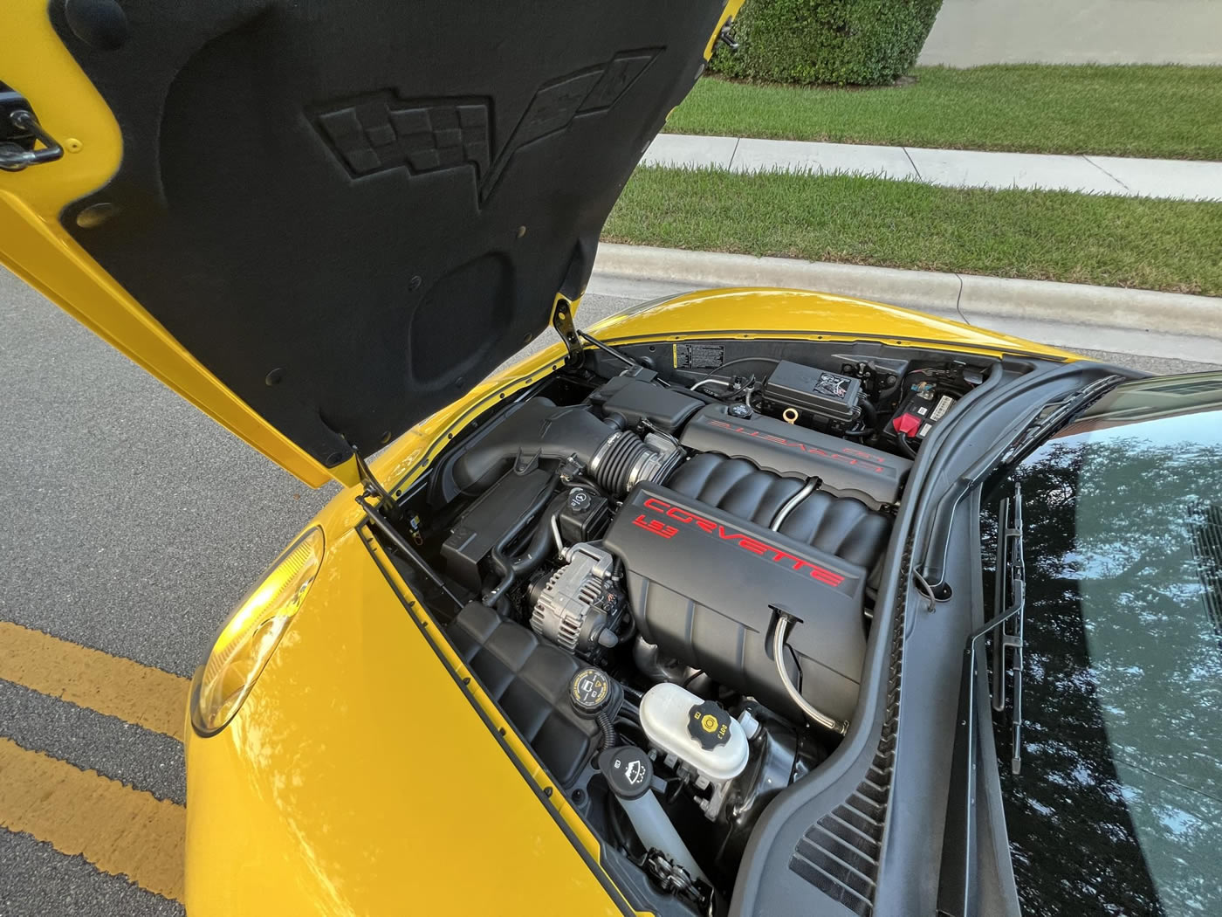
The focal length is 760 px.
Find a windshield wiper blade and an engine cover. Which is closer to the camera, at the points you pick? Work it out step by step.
Windshield wiper blade: pixel (1011, 617), depth ≈ 102.4 cm
Engine cover: pixel (736, 595), depth ≈ 113.5 cm
Depths: 102.4 < 113.5
Closer to the camera: windshield wiper blade
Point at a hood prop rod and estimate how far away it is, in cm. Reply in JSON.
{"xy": [406, 548], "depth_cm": 126.9}
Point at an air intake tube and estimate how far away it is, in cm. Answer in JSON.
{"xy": [562, 444], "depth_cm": 147.0}
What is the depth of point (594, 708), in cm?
105.2
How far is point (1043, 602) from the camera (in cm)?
103.3
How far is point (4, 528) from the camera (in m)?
2.101
